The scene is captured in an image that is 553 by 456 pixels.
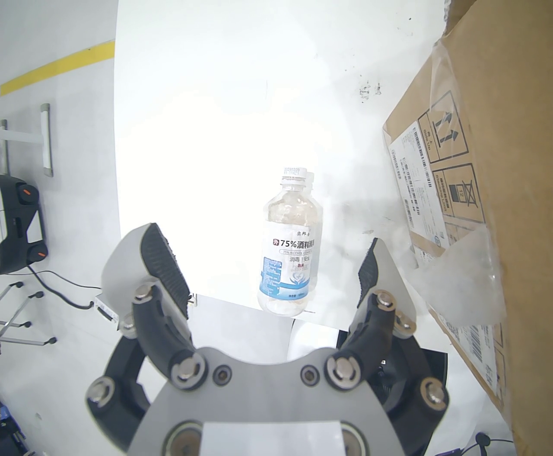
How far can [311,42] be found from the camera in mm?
243

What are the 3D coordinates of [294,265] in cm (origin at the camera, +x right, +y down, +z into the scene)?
(2.8, 4.0, 23.2)

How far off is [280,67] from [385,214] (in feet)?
0.757

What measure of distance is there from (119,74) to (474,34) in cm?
46.5

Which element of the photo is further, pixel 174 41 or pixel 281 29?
pixel 174 41

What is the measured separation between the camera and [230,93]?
0.928ft

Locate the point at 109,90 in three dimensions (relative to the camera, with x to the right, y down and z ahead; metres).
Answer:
(-0.877, -0.766, 1.067)

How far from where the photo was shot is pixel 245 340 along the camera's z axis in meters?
1.067

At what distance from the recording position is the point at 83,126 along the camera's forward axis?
1157 mm

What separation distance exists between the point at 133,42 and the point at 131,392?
47.1cm

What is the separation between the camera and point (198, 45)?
28.3cm

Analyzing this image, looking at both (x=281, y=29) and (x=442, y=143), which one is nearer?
(x=442, y=143)

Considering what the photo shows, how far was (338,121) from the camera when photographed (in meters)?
0.251

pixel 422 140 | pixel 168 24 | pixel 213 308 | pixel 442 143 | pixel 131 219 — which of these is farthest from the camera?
pixel 213 308

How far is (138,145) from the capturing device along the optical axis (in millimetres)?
343

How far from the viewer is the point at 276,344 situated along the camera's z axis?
101.6 cm

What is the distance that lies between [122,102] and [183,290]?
396mm
